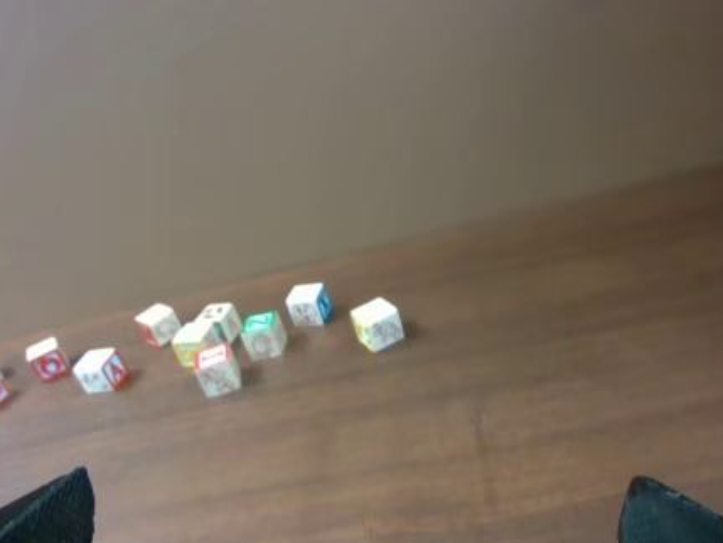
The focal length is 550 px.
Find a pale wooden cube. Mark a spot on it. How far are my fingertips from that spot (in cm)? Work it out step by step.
Where the fingertips would meet: pixel (356, 502), depth ≈ 9.5 cm
Pale wooden cube: pixel (218, 371), depth ≈ 45.0 cm
Forward = object depth − fingertip depth = 45.0 − 9.5 = 35.5 cm
Right of the fingertips ≈ -11.4 cm
Down from the fingertips ≈ 2.3 cm
Distance = √(forward² + right² + down²) = √(35.5² + (-11.4)² + 2.3²) = 37.4 cm
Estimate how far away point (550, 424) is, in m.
0.342
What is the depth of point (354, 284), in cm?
57.2
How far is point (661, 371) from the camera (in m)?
0.358
